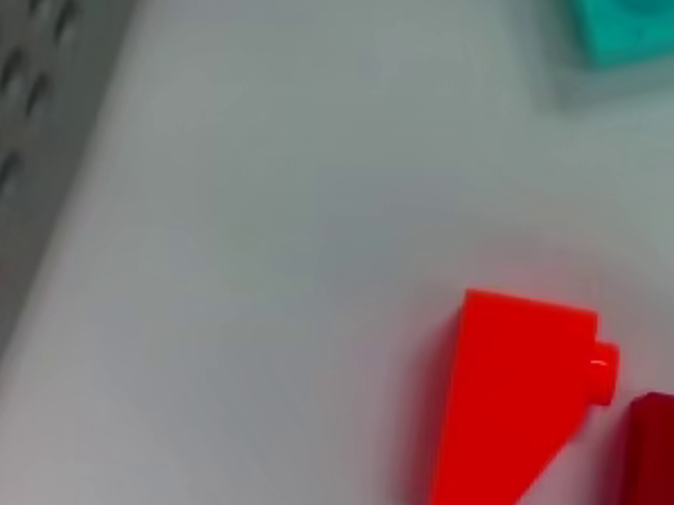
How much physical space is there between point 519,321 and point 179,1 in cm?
7.3

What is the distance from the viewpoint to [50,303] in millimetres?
206

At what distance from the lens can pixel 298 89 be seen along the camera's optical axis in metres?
0.21

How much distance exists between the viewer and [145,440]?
0.20m

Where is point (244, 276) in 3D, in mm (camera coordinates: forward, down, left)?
(205, 3, 14)

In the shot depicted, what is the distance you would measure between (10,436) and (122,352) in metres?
0.02

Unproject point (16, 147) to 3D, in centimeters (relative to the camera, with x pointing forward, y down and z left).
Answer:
(17.0, -1.3, 3.9)

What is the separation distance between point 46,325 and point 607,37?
0.09 metres

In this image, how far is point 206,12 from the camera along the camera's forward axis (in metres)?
0.21

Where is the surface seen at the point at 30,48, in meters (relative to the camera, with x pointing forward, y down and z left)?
(0.165, -0.024, 0.036)

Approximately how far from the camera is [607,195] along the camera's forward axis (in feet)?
0.67

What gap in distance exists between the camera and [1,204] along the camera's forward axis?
0.563 ft

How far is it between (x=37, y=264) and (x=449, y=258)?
0.06 meters

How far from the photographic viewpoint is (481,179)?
20.5 cm

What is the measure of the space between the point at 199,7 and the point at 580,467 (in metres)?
0.09

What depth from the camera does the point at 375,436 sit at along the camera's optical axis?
0.658 ft

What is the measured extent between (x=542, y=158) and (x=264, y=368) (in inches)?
2.04

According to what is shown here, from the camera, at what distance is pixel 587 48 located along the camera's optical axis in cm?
20.4
